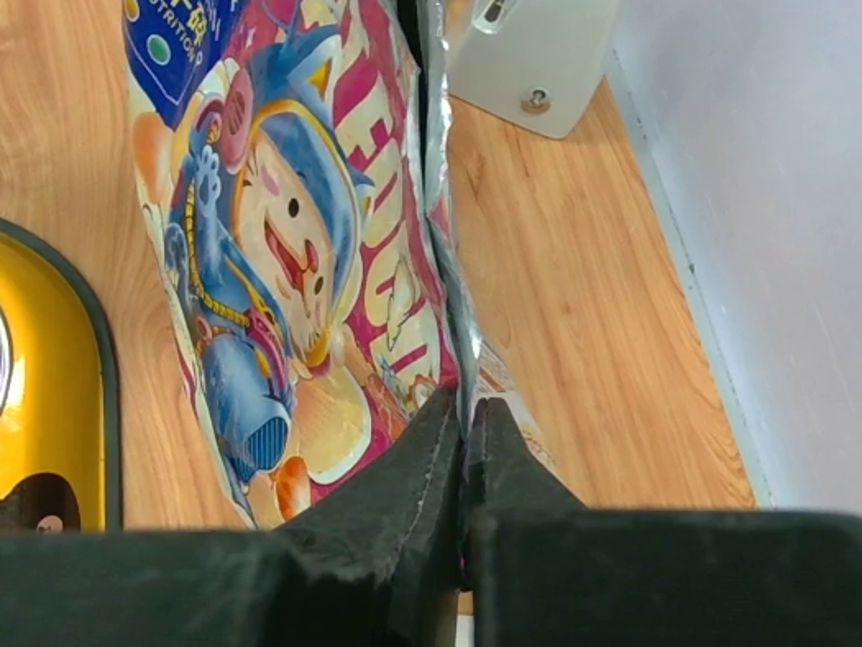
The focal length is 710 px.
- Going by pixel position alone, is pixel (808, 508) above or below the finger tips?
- In the camera image, pixel (808, 508) is below the finger tips.
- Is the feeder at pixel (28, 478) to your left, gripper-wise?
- yes
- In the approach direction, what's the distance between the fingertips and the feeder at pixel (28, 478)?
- Something like 68 mm.
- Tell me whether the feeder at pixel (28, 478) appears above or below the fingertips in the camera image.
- The feeder at pixel (28, 478) appears below the fingertips in the camera image.
